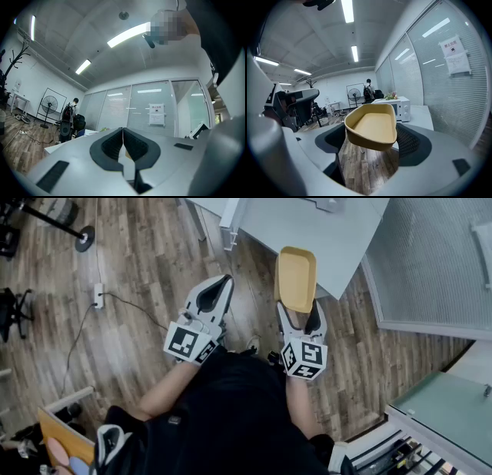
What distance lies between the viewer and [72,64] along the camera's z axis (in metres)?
2.86

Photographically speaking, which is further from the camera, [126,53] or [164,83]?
[126,53]

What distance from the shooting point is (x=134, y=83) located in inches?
76.10

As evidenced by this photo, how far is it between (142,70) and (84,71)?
12.648 ft

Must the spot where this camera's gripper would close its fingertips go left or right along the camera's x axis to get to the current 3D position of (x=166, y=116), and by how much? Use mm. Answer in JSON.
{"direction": "right", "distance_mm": 1038}

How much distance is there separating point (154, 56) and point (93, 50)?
283.4 cm

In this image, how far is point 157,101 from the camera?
1.37 m

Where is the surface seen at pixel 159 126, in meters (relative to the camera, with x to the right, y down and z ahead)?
(0.845, 0.667, 1.125)

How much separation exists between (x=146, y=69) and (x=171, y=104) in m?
1.52

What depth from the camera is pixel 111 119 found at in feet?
6.11

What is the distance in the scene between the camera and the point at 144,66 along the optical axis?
194.0cm

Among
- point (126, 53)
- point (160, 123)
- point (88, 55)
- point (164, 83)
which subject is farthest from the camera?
point (88, 55)

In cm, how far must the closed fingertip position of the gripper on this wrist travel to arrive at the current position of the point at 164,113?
149.2

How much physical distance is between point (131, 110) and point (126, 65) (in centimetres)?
228.1

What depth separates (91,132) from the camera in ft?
2.44

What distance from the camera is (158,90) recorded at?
1.47 metres

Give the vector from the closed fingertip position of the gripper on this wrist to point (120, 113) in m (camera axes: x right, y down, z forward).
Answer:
(-0.074, 0.445, 1.670)

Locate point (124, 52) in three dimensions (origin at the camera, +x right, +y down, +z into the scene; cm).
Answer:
(9.2, -198.3, 210.8)

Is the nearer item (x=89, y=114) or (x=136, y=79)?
(x=136, y=79)

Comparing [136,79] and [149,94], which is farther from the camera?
[136,79]

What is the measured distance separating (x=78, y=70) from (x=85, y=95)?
198.8cm

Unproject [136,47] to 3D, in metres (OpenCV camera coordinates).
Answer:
(0.543, -2.005, 1.850)

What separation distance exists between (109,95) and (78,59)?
308.4cm

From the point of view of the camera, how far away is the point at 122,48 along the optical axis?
1.98 meters

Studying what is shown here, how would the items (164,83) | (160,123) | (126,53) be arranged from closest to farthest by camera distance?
(160,123) → (164,83) → (126,53)

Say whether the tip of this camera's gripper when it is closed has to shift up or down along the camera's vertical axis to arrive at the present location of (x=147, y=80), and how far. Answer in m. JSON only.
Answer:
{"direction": "up", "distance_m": 0.635}

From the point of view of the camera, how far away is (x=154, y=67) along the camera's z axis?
1857mm
